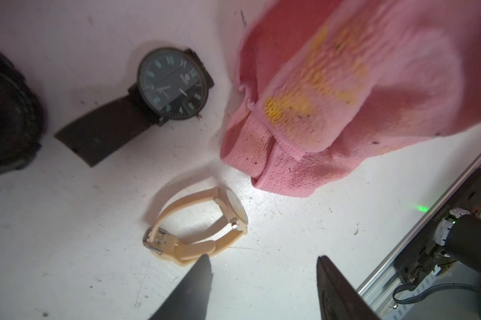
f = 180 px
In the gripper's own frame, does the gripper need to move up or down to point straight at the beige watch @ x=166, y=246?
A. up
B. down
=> B
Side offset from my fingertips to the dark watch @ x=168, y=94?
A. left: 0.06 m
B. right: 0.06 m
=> A
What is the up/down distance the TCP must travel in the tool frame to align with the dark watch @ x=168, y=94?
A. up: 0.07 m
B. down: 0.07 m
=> A
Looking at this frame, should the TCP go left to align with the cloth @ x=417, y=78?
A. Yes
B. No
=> B
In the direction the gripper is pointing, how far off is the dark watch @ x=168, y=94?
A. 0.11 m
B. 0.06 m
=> B
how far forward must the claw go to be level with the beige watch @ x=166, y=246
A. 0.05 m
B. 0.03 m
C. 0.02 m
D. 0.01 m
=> B
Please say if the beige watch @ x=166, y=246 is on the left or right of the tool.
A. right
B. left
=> B
